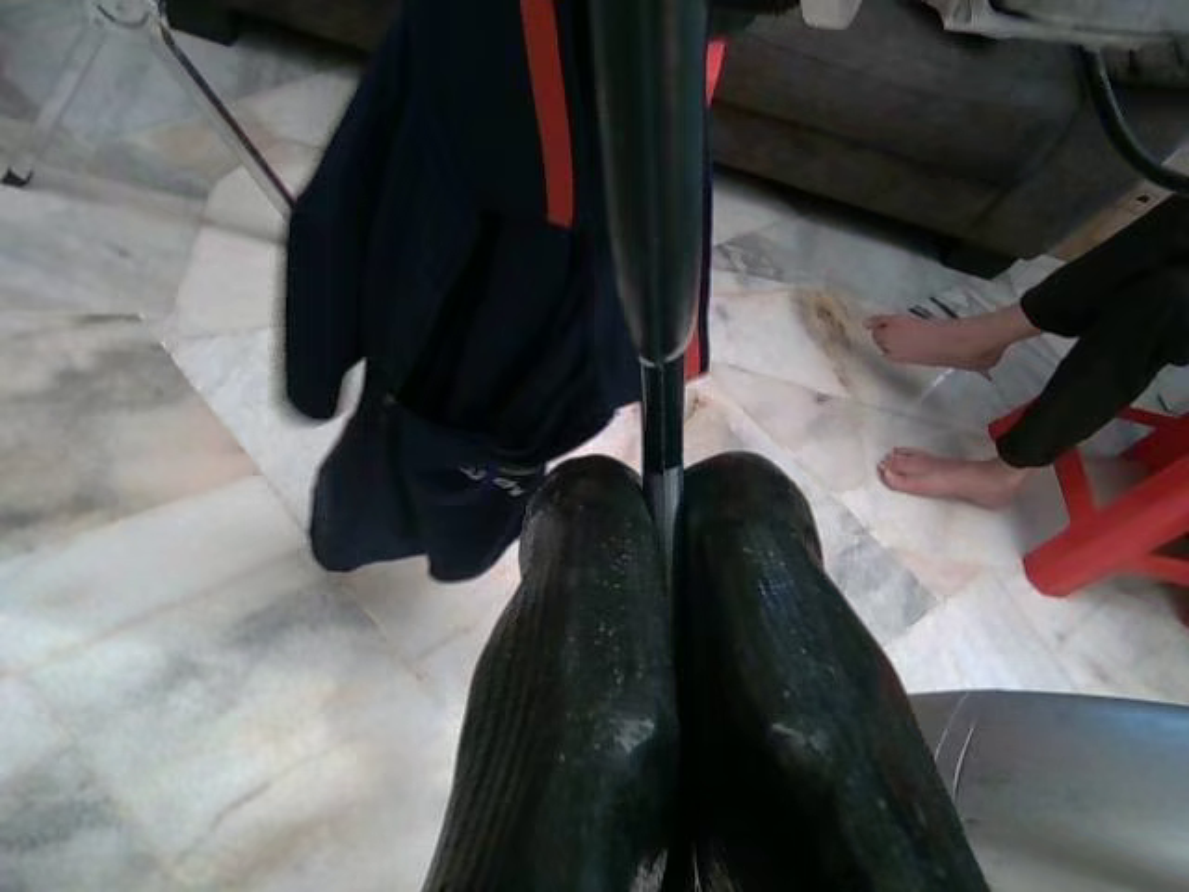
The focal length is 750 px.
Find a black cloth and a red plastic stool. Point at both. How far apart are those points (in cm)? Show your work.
Black cloth: at (1121, 298), depth ≈ 101.8 cm
Red plastic stool: at (1117, 537), depth ≈ 111.0 cm
Difference across the image ≈ 34.5 cm
Depth difference = 111.0 - 101.8 = 9.2 cm
Total distance = sqrt(difference across the image^2 + depth difference^2) = sqrt(34.5^2 + 9.2^2) = 35.7 cm
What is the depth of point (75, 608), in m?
0.764
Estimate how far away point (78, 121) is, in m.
1.120
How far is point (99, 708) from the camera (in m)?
0.722
